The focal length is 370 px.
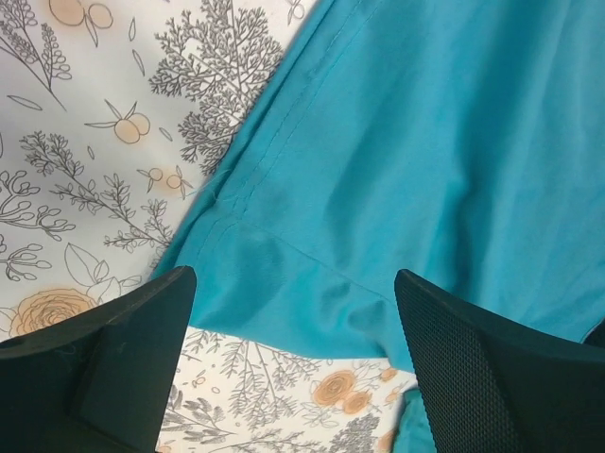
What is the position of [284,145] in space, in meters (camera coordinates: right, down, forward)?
(-0.006, -0.043, 0.189)

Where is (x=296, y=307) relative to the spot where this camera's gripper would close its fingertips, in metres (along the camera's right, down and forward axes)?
(0.002, 0.030, 0.079)

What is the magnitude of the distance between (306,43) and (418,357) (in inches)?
5.62

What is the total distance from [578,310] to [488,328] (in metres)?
0.447

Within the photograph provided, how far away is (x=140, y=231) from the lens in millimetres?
182

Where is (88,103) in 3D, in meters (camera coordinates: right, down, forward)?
(-0.084, -0.052, 0.149)

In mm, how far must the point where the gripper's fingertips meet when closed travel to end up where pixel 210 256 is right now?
68

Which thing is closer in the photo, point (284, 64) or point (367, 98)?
point (284, 64)

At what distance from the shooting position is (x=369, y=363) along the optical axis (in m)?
0.313

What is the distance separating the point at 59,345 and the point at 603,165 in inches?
15.09

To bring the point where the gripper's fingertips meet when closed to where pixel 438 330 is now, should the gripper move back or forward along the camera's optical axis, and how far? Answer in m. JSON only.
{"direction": "back", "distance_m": 0.048}

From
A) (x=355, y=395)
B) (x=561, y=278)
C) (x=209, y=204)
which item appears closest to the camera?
(x=209, y=204)

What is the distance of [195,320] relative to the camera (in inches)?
8.31

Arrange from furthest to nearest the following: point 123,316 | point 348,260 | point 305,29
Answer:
point 348,260
point 305,29
point 123,316

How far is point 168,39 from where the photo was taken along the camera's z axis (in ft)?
0.493

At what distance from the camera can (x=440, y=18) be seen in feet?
0.634

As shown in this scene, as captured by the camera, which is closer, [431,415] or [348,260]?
[431,415]

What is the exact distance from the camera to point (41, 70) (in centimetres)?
13.9

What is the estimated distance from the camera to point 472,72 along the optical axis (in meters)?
0.215

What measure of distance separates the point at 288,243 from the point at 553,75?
0.202 meters

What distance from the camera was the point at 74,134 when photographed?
15.2 cm

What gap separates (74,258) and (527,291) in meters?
0.336

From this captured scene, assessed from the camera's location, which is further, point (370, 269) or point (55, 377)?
point (370, 269)

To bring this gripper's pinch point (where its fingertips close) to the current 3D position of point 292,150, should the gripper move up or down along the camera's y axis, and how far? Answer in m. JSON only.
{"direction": "up", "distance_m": 0.059}

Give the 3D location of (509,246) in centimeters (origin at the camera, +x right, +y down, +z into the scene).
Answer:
(16.3, 1.3, 28.1)

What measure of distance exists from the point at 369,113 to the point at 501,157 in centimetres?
9.8

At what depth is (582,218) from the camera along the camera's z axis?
1.045 ft
